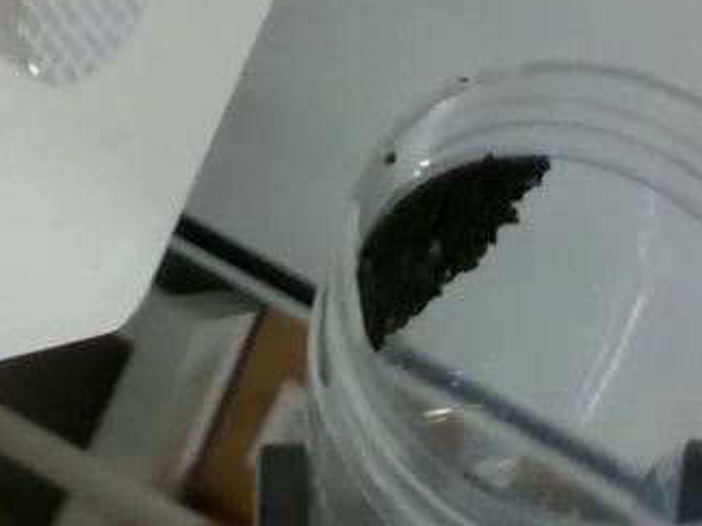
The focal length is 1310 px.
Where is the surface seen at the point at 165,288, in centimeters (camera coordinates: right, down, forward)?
(-18.4, 2.6, 129.5)

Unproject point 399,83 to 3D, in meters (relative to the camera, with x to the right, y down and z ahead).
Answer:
(0.039, -0.145, 1.075)

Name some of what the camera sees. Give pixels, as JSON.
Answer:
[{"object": "clear jar", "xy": [583, 375]}, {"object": "dark grains", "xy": [447, 239]}]

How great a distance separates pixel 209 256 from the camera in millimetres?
970

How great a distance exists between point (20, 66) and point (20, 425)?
95.2 cm

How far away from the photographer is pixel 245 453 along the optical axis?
4.627ft

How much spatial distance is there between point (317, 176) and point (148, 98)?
0.425m

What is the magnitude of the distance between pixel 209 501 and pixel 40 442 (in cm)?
25.7

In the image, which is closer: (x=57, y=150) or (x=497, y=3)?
(x=57, y=150)

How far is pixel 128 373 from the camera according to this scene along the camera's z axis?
1.269 meters

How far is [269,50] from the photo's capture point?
3.620 feet

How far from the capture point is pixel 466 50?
104.9cm

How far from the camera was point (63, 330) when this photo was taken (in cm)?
74.4

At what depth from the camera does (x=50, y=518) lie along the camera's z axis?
1.316 m

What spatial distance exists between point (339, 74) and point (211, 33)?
360mm

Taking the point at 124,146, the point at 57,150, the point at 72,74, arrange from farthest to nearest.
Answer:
the point at 124,146
the point at 57,150
the point at 72,74

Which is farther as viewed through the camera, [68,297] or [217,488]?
[217,488]

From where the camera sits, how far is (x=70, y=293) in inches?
28.74
